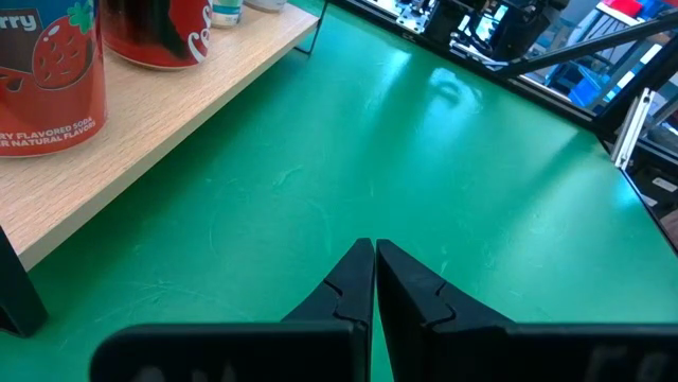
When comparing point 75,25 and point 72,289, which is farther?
point 72,289

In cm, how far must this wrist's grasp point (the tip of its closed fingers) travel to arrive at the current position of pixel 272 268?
11.7

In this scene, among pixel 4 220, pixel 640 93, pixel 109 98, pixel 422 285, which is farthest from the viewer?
pixel 640 93

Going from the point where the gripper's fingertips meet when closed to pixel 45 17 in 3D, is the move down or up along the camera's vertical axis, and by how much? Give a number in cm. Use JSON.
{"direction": "up", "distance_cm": 8.2}

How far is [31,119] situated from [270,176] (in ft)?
0.475

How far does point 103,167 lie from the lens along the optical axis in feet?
0.537

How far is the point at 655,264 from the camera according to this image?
37.1 cm

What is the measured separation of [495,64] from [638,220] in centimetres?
37.6

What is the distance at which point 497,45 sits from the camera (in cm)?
67.4

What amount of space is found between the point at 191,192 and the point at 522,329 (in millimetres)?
230

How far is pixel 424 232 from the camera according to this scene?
27.9 cm

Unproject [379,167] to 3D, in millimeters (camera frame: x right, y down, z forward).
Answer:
(34, -25, 315)

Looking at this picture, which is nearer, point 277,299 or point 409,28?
point 277,299

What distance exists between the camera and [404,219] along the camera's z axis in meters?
0.283

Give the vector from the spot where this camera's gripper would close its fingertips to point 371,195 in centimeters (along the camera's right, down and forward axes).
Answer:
(1.4, -1.8, 17.9)

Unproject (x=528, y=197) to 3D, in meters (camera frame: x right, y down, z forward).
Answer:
(0.203, 0.003, 0.374)

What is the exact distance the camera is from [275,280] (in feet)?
0.674

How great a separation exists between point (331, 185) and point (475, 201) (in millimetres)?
146

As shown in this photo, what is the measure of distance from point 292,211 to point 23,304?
5.82 inches

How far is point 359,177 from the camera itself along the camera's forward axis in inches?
11.66

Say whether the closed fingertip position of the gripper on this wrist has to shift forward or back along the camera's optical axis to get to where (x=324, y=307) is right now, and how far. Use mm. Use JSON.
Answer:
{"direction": "back", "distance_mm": 46}

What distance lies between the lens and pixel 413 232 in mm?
274

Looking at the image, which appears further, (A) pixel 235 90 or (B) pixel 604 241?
(B) pixel 604 241

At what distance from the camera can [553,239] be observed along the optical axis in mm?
338

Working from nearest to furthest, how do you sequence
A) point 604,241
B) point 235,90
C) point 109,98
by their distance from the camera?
1. point 109,98
2. point 235,90
3. point 604,241

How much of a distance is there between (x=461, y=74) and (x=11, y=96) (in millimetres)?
640

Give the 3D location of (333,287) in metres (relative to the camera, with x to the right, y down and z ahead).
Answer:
(-0.002, 0.019, 0.072)
